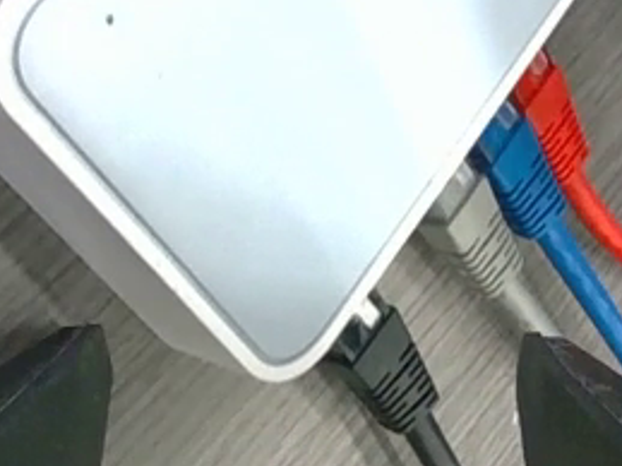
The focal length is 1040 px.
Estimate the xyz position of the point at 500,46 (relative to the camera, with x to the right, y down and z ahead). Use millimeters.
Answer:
(32, -31, 172)

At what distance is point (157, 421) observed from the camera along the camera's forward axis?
163mm

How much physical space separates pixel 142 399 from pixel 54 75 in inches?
2.36

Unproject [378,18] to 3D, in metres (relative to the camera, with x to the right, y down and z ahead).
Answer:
(0.010, -0.032, 0.154)

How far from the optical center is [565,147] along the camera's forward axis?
0.658ft

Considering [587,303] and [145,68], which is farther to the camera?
[587,303]

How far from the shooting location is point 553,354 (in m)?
0.13

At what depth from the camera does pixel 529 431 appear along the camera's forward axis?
0.14m

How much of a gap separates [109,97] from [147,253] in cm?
2.0

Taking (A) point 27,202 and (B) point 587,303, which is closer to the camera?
(A) point 27,202

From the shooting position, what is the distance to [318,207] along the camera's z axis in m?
0.15

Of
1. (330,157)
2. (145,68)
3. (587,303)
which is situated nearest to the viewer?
(145,68)

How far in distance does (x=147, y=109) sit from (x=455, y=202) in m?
0.07

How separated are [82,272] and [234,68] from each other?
3.9 centimetres

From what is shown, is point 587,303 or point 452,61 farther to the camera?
point 587,303

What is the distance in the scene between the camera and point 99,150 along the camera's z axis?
0.13 meters

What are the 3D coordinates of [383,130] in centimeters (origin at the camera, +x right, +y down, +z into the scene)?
(1.1, -1.5, 15.7)

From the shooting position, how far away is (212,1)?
0.442ft

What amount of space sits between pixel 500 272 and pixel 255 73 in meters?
0.07

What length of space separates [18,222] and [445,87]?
0.225 ft

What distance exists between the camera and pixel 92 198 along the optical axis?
126 millimetres

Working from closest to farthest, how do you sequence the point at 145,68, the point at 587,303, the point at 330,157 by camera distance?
1. the point at 145,68
2. the point at 330,157
3. the point at 587,303

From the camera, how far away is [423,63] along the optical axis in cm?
16.1
